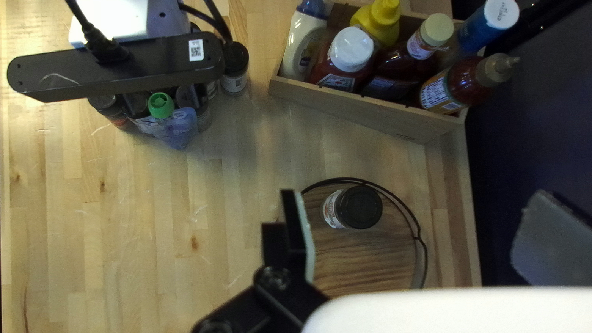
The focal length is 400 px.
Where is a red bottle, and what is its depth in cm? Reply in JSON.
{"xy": [340, 70], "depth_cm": 53.4}
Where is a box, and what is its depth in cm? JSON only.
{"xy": [414, 124], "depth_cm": 59.1}
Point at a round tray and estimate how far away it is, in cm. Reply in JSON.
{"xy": [368, 259], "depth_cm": 62.3}
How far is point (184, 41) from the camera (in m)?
0.343
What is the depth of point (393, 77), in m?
0.546
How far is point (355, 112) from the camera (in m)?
0.621
